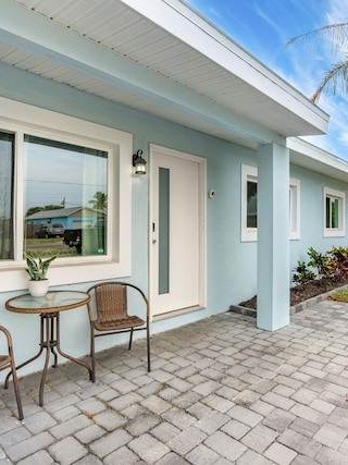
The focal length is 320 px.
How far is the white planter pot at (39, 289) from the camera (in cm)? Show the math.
Edge pixels: (28, 287), (49, 287)
Actual size ≈ 19.1 cm
Size in the image = 49 - 28 = 21 px
Depth = focal length · actual size / size in the image = 320 · 19.1 / 21 = 291.0 cm
